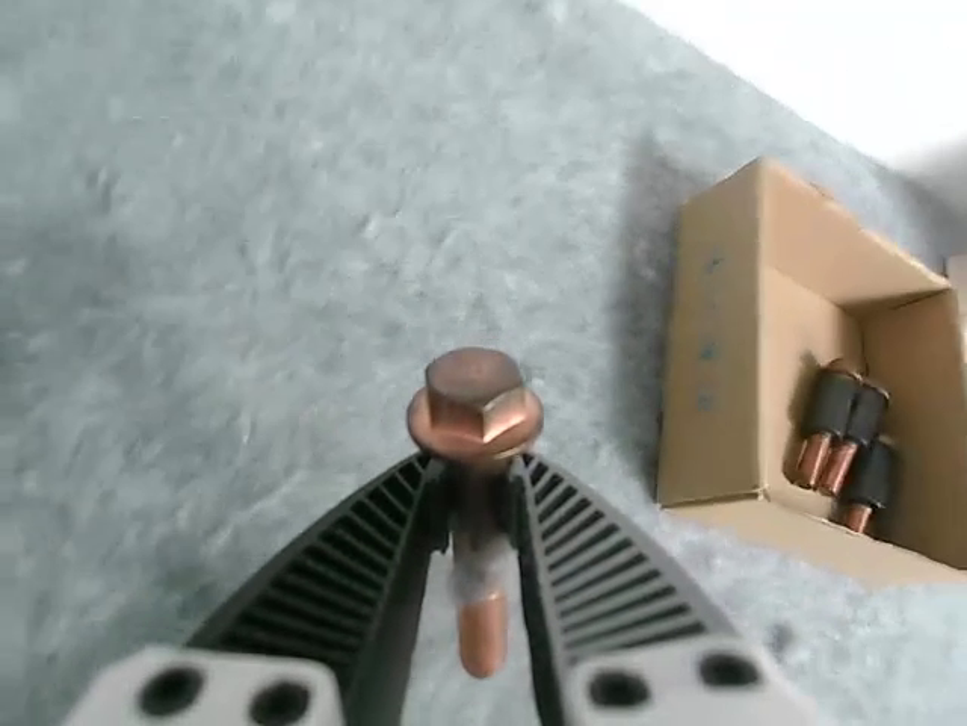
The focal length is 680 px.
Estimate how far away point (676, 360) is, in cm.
29.7
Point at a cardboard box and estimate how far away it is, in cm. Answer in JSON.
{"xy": [787, 288], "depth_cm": 37.0}
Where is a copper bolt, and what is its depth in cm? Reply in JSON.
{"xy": [475, 415], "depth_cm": 10.5}
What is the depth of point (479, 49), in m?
0.297
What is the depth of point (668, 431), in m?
0.285
